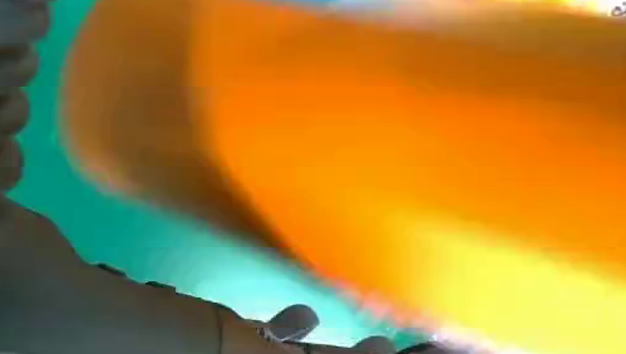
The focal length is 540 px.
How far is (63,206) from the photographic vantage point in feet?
1.037

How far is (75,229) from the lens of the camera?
1.082ft

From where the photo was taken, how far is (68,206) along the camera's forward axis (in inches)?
12.53

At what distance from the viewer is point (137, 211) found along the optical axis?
0.348 meters

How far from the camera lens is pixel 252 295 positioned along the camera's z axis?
473 millimetres

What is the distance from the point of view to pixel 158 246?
0.374 meters

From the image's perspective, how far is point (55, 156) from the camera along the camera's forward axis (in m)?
0.297
